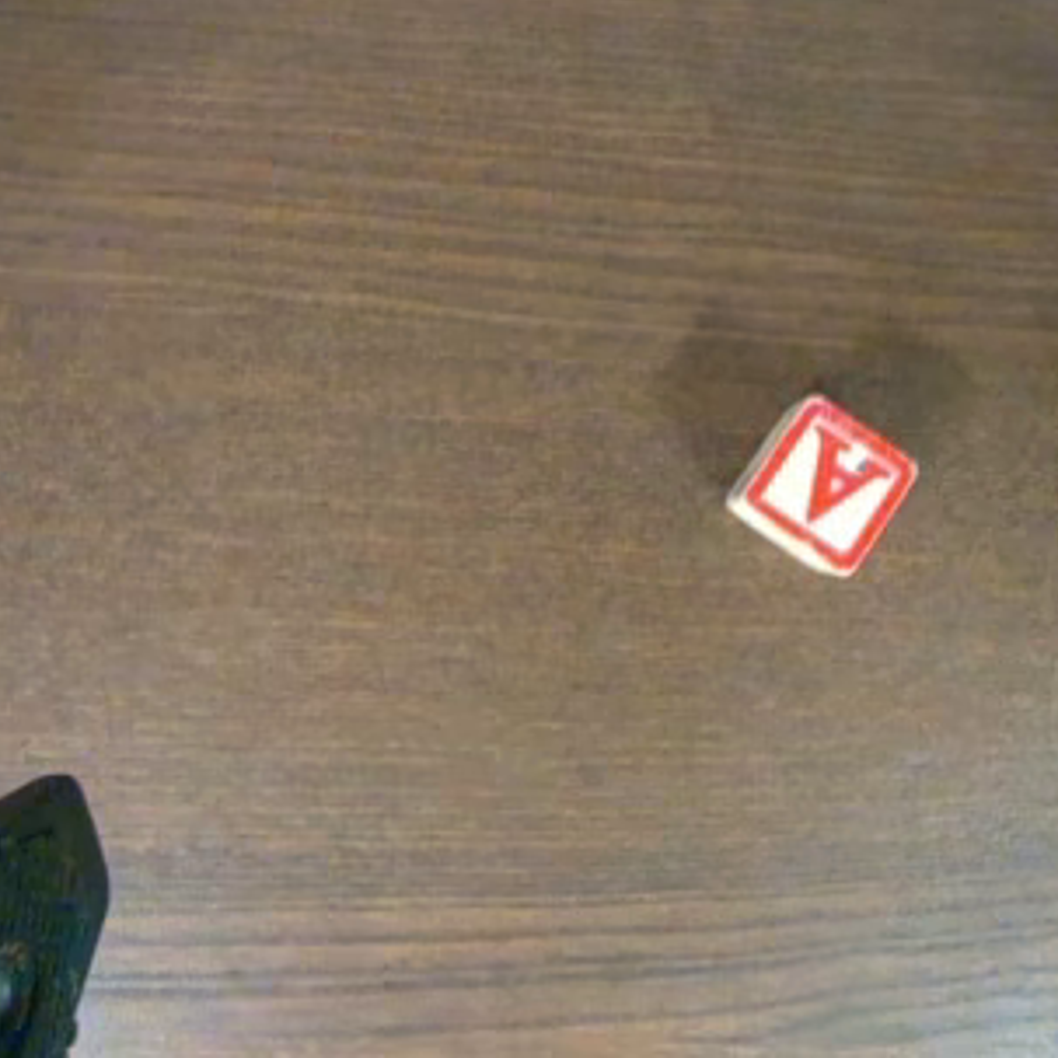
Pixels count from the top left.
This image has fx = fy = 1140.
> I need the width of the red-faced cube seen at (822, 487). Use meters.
0.031 meters
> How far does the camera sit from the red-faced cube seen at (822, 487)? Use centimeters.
25.1 centimeters
